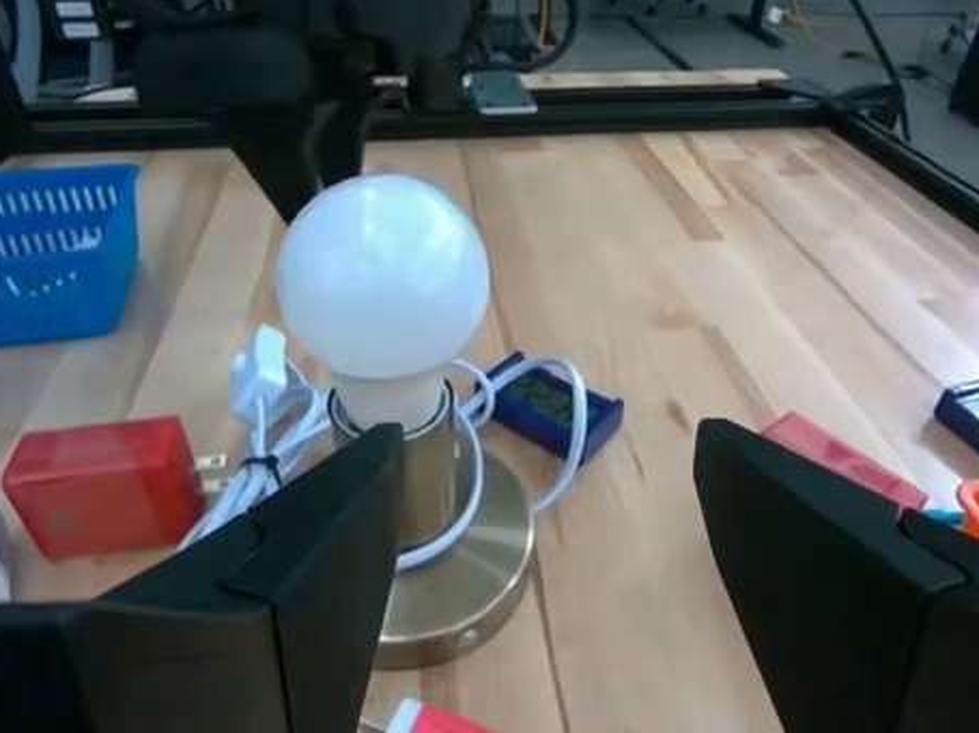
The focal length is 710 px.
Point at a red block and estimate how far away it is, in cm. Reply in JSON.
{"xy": [102, 482], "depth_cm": 24.8}
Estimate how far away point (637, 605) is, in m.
0.263
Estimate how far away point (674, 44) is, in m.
3.594
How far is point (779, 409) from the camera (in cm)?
34.8
